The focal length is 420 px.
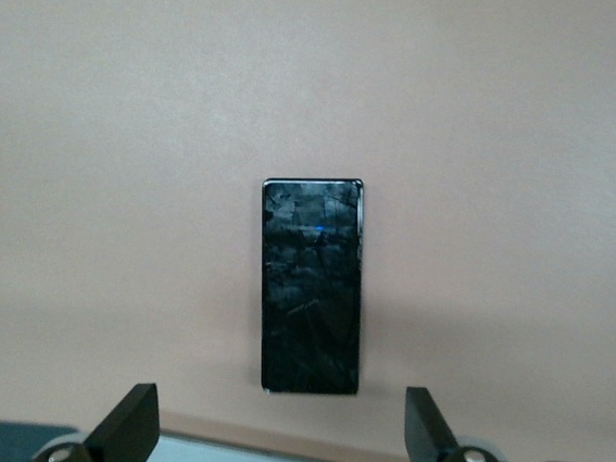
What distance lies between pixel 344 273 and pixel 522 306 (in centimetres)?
13.6

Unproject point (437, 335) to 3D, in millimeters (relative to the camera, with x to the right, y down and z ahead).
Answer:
(96, 78, 309)

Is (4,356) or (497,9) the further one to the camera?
(4,356)

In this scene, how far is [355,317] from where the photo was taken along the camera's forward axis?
0.972 feet

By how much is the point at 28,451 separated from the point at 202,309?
0.590 feet

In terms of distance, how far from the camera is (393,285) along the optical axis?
30.7 centimetres

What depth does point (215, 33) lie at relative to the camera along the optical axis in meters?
0.301

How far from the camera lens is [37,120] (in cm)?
30.7

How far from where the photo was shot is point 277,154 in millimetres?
305

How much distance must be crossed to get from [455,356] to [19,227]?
33.9 cm

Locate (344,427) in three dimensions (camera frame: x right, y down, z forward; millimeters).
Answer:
(28, 150, 315)

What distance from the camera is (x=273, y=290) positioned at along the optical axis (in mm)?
296

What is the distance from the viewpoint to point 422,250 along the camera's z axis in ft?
1.003

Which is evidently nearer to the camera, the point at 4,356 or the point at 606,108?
the point at 606,108

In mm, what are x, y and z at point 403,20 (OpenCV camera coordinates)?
(67, -148, 298)

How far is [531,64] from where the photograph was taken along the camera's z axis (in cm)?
29.7

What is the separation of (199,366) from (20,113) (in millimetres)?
226

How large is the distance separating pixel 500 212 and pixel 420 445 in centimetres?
22.2

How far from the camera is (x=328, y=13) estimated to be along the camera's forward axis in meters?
0.299

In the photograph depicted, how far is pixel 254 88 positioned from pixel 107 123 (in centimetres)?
11.0
